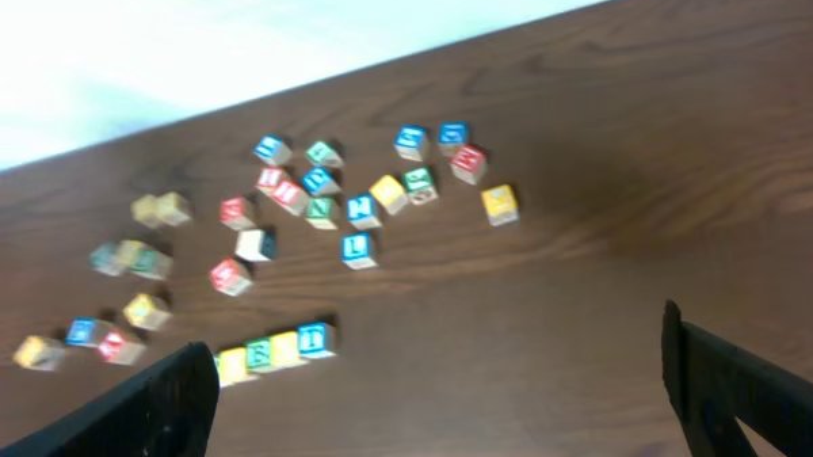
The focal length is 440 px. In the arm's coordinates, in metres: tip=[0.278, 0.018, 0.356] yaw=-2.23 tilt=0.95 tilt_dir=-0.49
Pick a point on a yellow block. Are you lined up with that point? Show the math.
Yellow block: pixel (386, 190)
Going straight down, the gripper lands at: (520, 432)
Gap right in the image ~ -0.131 m
Gap up in the image ~ 0.255 m
Image right, in the arm's axes = (cos(yaw), sin(yaw)) = (cos(-2.23), sin(-2.23)) = (-0.612, -0.790)
Image up, in the arm's axes = (-sin(yaw), cos(yaw)) = (0.790, -0.612)
Move = gap right * image right + gap up * image up = -0.131 * (-0.612, -0.790) + 0.255 * (0.790, -0.612) = (0.282, -0.053) m
Goal = tip + move = (0.278, 0.018) + (0.282, -0.053) = (0.560, -0.035) m
Length of the move = sqrt(0.282**2 + (-0.053)**2) = 0.287 m
Lined up (within 0.02 m)? 0.287 >= 0.02, so no
